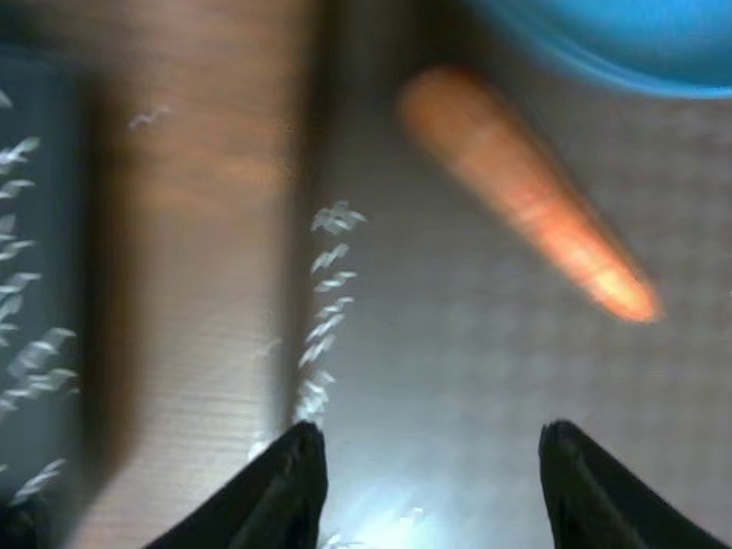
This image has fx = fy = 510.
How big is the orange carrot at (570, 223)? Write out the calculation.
Actual span: about 13.6 cm
Endpoints: (415, 78), (659, 306)
Span in the image = sqrt((659 - 415)^2 + (306 - 78)^2) = 334 px
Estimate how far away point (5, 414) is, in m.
0.177
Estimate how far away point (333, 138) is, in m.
0.189
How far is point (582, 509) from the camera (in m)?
0.073
